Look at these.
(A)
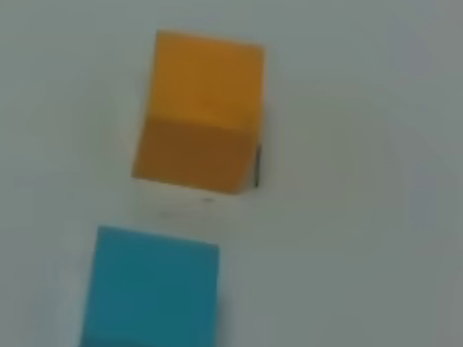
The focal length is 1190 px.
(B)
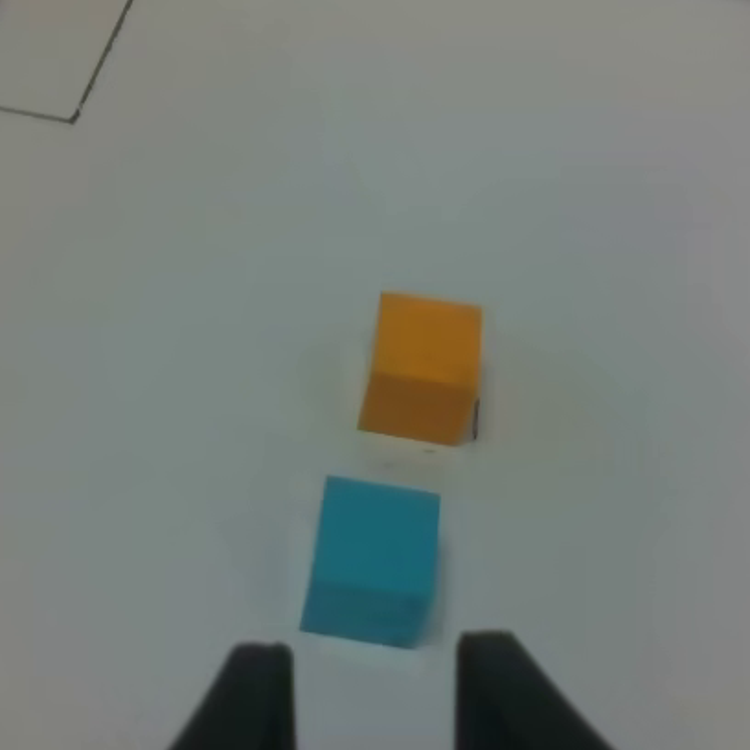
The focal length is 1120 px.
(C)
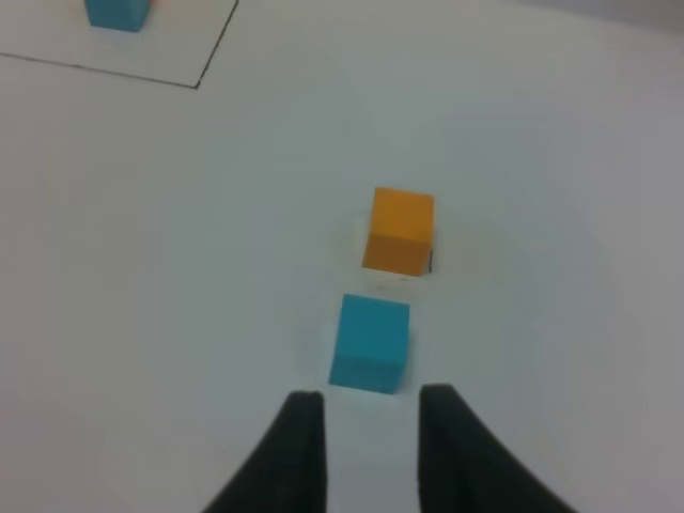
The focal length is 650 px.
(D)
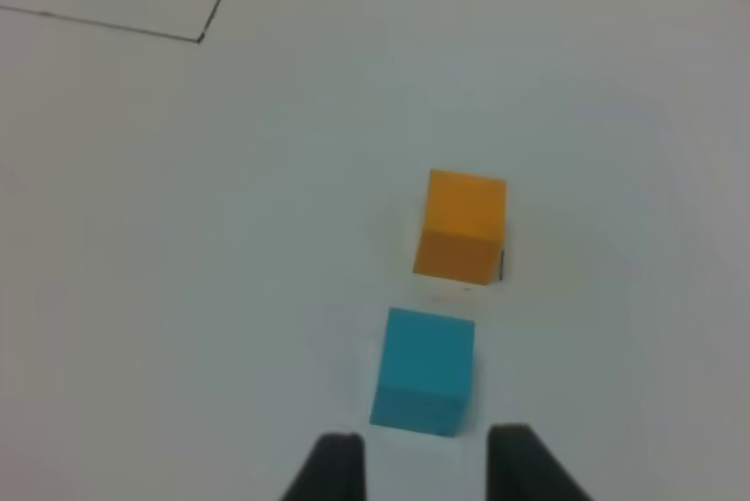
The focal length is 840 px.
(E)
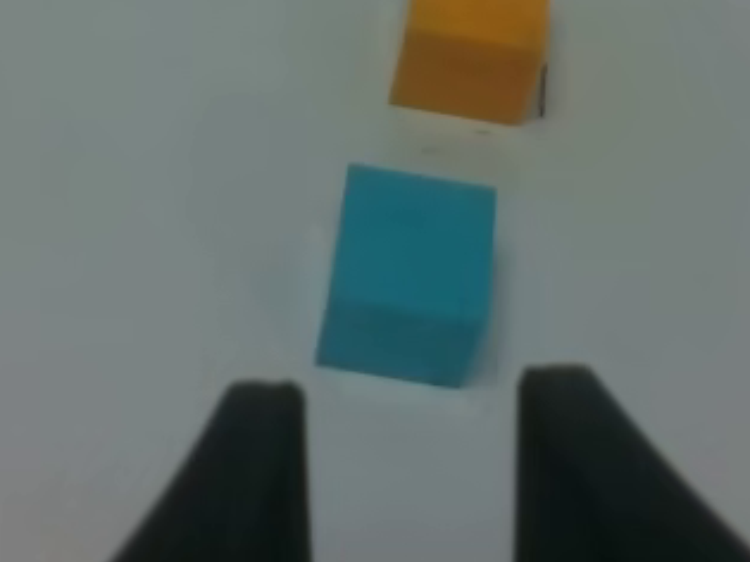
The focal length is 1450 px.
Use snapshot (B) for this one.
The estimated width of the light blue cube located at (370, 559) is 4.1 centimetres.
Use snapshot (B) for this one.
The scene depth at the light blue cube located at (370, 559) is 36.1 centimetres.
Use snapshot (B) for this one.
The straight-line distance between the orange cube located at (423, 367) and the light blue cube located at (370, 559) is 8.4 centimetres.
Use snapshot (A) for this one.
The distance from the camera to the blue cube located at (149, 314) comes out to 36.1 centimetres.
